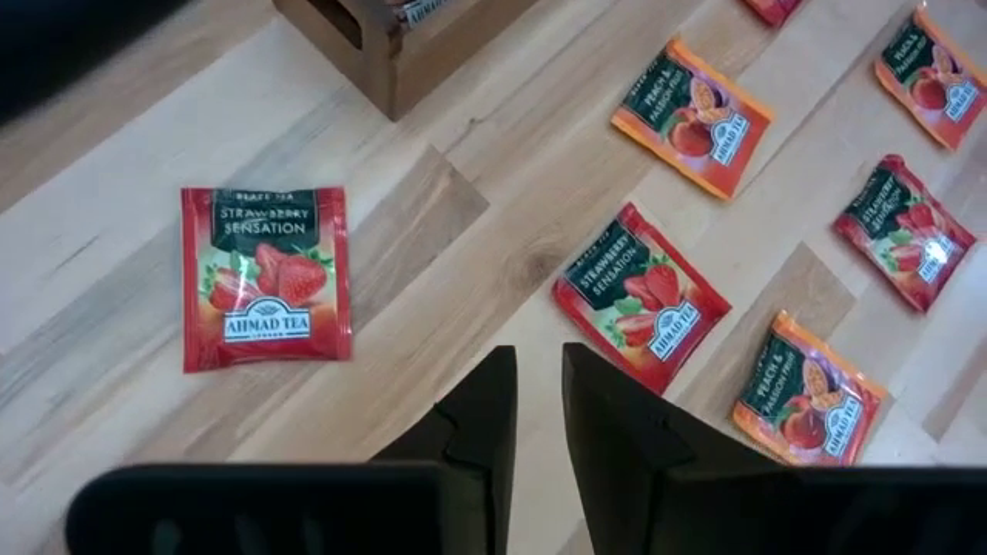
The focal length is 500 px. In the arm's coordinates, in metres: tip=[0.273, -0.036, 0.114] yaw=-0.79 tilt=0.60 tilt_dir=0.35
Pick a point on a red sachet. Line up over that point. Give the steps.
Red sachet: pixel (266, 284)
Where the gripper would land: (447, 373)
Gap right in the image ~ -0.077 m
Gap up in the image ~ 0.036 m
Image right, in the arm's axes = (cos(yaw), sin(yaw)) = (cos(-0.79), sin(-0.79)) = (0.704, -0.710)
Image up, in the arm's axes = (-sin(yaw), cos(yaw)) = (0.710, 0.704)
Move = gap right * image right + gap up * image up = -0.077 * (0.704, -0.710) + 0.036 * (0.710, 0.704) = (-0.029, 0.080) m
New position = tip + move = (0.273, -0.036) + (-0.029, 0.080) = (0.244, 0.044) m
Length of the move = sqrt((-0.029)**2 + 0.080**2) = 0.085 m
Already lined up (within 0.02 m)? 0.085 >= 0.02, so no
